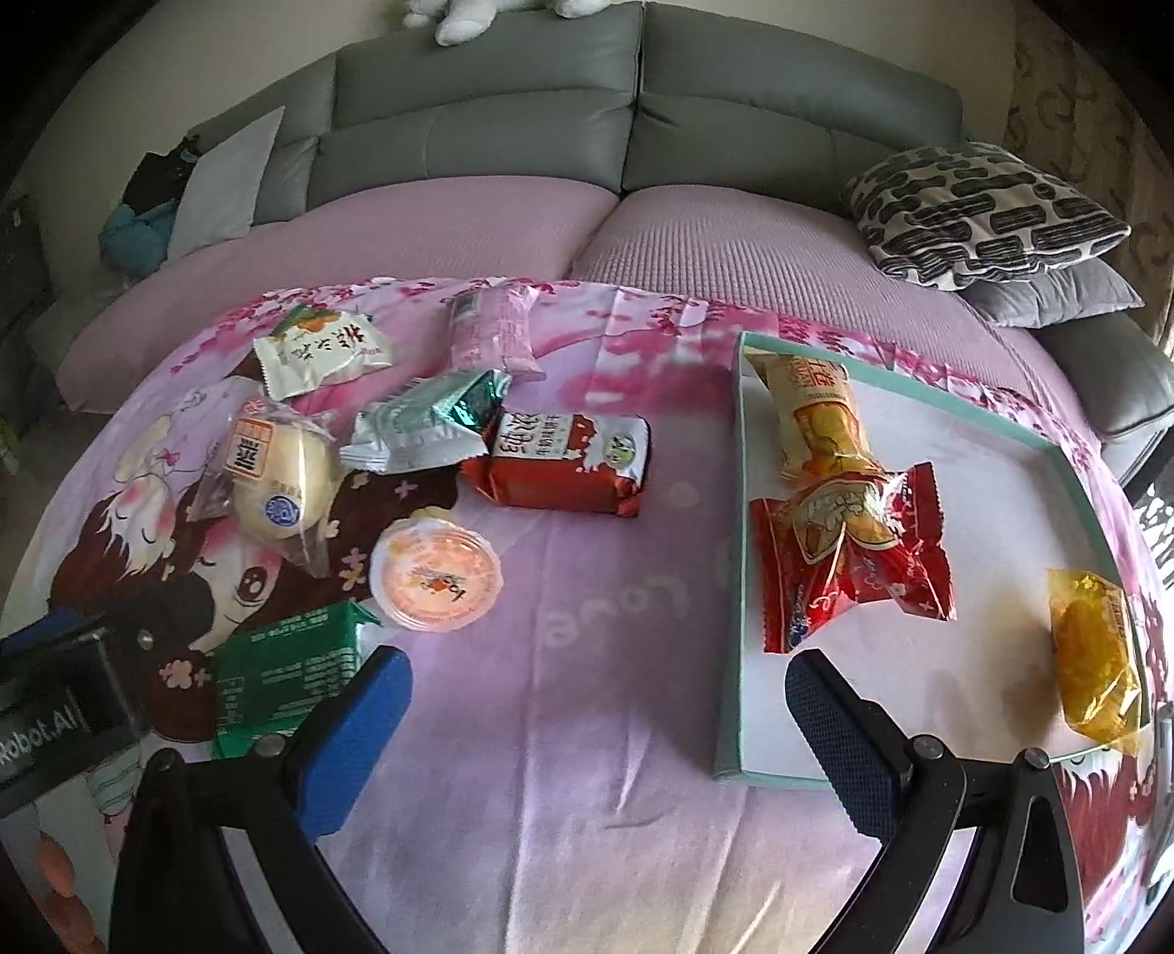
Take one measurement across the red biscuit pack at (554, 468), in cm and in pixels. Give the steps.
Physical size ≈ 4.3 cm
Edge pixels: (551, 510), (560, 415)
Apparent size = √((560 − 551)² + (510 − 415)²) = 95 px
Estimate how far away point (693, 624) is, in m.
0.163
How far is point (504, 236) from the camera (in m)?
0.455
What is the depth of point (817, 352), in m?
0.232
